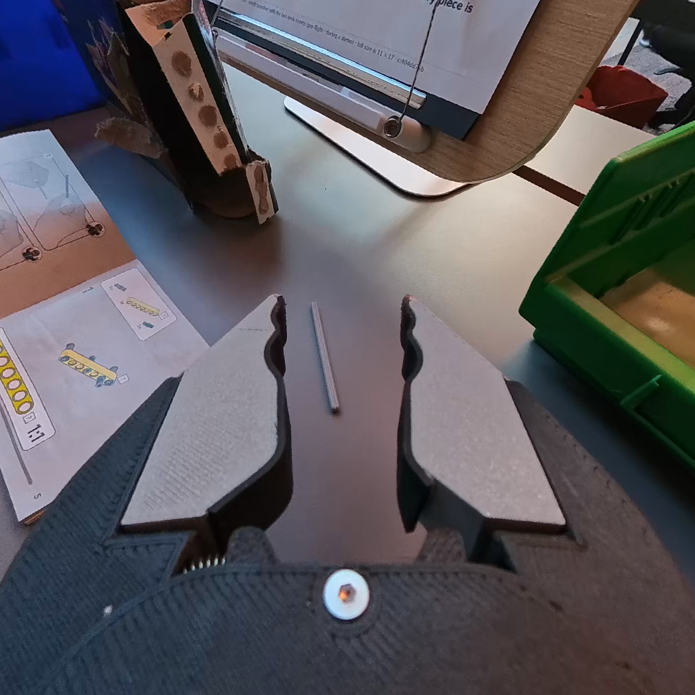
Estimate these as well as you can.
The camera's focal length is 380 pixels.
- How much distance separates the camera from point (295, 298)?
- 23.3cm.
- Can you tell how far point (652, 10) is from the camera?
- 116.3cm.
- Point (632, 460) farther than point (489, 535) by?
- 11.8cm.
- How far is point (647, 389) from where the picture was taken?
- 15.4cm.
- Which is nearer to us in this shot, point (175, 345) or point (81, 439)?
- Point (81, 439).
